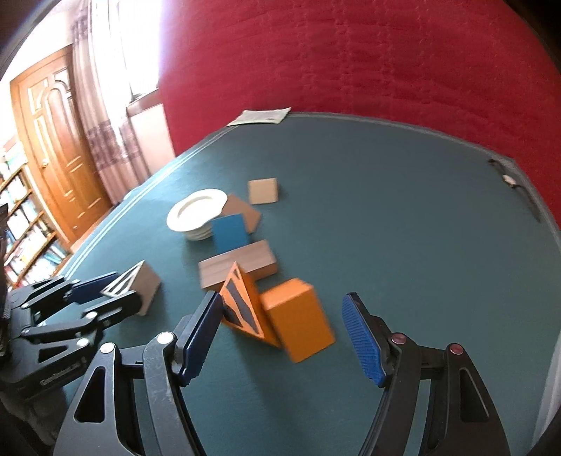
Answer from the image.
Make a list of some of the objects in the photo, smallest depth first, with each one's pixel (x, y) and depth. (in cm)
orange triangular block: [244, 312]; 11.4 cm
orange rectangular block: [293, 307]; 12.1 cm
wooden rectangular block: [257, 259]; 16.6 cm
blue block: [229, 233]; 18.5 cm
brown wooden block: [234, 205]; 20.5 cm
white plate: [191, 213]; 21.2 cm
wooden cube: [264, 191]; 23.6 cm
white paper sheet: [247, 116]; 50.8 cm

